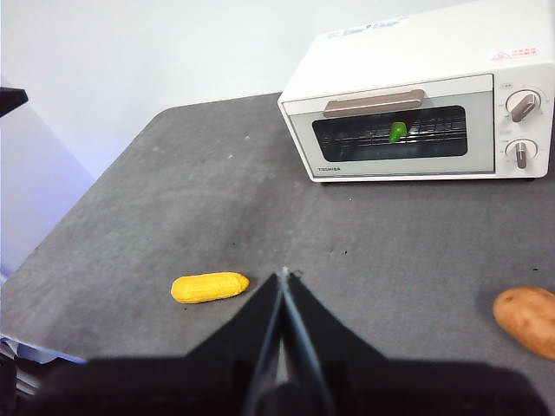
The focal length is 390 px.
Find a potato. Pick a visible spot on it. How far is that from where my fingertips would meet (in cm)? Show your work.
Where the fingertips would meet: at (284, 282), depth ≈ 13.4 cm
Potato: at (525, 308), depth ≈ 41.5 cm
Forward = object depth - fingertip depth = 41.5 - 13.4 = 28.1 cm
Right of the fingertips ≈ 25.4 cm
Down from the fingertips ≈ 8.1 cm
Distance = sqrt(forward^2 + right^2 + down^2) = sqrt(28.1^2 + 25.4^2 + 8.1^2) = 38.7 cm
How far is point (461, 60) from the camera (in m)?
0.499
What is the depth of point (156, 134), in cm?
113.7
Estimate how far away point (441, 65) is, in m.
0.508
